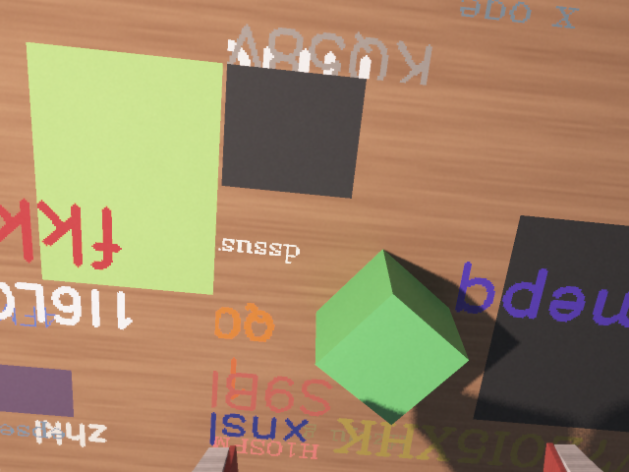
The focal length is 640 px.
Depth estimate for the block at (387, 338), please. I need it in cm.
16.7
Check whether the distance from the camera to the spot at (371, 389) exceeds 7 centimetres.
yes
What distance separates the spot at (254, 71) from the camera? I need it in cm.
17.0
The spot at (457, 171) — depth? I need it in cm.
18.0
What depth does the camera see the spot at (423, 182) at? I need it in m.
0.181
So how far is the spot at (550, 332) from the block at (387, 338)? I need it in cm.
6.4
